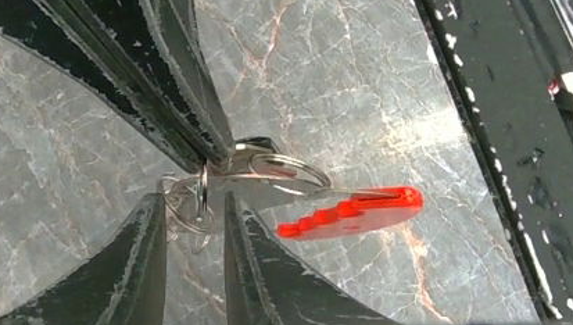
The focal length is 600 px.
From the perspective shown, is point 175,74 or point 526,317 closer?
point 175,74

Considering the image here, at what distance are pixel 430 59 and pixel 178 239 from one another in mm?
176

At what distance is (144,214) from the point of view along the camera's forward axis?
0.13 m

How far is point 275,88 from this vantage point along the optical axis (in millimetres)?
356

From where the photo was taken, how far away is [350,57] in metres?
0.35

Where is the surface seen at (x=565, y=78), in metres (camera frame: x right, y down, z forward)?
(0.146, -0.045, 0.339)

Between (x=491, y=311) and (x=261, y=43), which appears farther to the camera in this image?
(x=261, y=43)

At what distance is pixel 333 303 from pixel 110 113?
0.30 meters

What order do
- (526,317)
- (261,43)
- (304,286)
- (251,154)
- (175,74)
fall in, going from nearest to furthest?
1. (304,286)
2. (175,74)
3. (251,154)
4. (526,317)
5. (261,43)

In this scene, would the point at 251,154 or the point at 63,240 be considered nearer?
the point at 251,154

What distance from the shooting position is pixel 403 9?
1.176 ft

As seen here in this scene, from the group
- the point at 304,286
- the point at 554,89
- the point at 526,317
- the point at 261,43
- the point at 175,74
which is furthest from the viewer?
the point at 261,43

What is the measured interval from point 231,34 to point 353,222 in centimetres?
19.0

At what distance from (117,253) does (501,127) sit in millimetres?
278

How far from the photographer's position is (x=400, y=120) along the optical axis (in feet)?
1.13

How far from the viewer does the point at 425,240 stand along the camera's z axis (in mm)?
330

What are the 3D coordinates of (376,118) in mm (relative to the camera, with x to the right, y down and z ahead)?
(49, -25, 346)

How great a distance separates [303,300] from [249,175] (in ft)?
0.28

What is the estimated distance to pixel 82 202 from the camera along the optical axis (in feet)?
1.16

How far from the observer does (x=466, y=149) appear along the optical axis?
33.8cm

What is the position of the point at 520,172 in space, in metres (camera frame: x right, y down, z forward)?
(0.120, 0.005, 0.332)

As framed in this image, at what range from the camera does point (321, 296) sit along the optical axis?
8.8 cm

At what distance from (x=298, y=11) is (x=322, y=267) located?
0.15 metres
